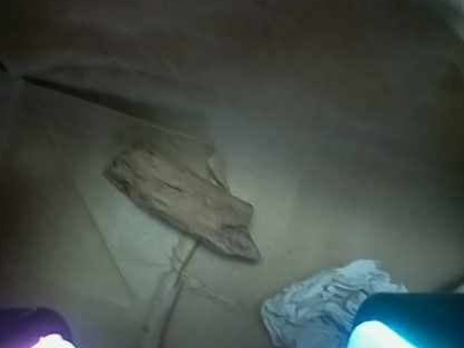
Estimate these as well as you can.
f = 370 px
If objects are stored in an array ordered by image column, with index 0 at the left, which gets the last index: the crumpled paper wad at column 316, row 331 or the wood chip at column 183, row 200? the crumpled paper wad
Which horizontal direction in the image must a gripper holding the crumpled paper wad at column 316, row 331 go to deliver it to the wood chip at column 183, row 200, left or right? left
